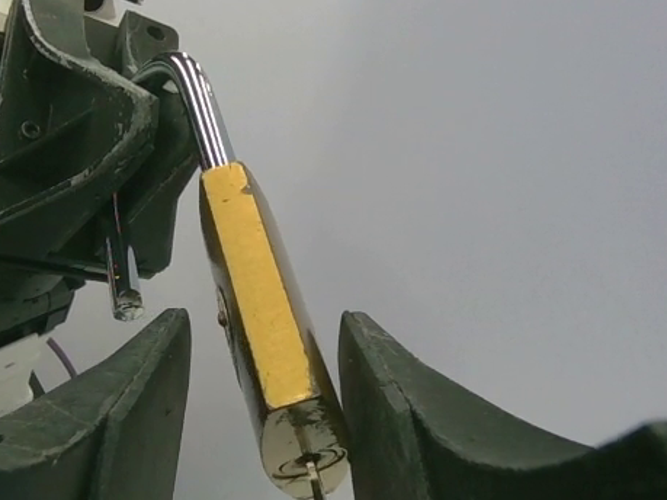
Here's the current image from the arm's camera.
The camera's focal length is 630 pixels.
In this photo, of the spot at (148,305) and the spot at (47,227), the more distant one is the spot at (148,305).
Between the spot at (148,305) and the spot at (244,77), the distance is 290 mm.
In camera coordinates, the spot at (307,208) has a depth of 733 mm.
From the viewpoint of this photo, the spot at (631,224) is 770 mm away.
